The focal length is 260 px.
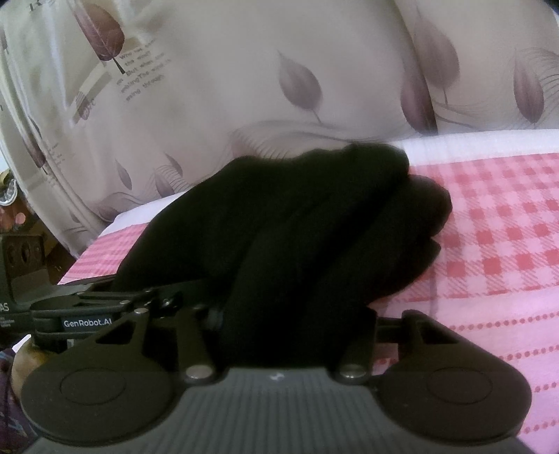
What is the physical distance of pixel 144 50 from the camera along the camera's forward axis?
30.8 centimetres

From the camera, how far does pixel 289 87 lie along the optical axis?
12.40 inches

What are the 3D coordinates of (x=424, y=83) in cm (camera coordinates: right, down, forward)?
(17.8, -17.2, 23.3)

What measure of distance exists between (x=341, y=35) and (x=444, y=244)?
0.856 feet

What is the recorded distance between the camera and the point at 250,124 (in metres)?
0.376

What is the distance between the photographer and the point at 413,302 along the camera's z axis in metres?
0.129

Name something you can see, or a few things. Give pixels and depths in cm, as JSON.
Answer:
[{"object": "bed cover", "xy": [489, 244], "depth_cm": 12.6}]

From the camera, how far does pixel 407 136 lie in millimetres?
292

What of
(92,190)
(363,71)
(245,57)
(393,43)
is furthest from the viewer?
(92,190)

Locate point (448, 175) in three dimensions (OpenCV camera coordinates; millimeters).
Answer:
(161, -50, 198)

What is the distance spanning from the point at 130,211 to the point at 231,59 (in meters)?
0.505

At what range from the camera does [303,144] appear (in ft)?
1.209

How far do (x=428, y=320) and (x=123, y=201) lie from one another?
29.92 inches

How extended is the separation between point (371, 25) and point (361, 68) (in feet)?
0.197

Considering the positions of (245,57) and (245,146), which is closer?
(245,57)

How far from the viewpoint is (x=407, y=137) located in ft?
0.960

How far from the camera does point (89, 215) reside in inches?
26.04

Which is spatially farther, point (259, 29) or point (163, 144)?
point (163, 144)
